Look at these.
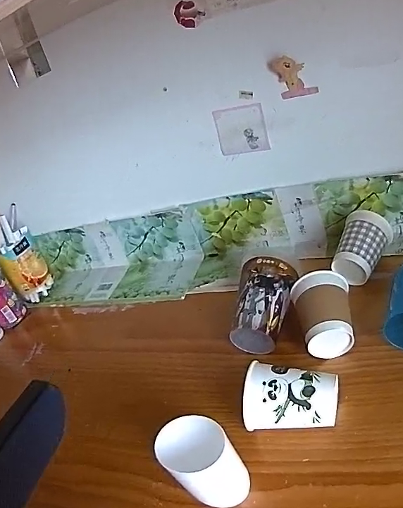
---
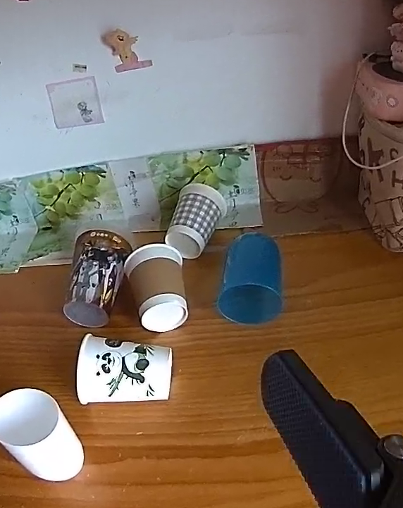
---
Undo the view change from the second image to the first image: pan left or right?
right
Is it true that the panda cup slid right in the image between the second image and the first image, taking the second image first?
yes
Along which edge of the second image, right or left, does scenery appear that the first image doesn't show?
right
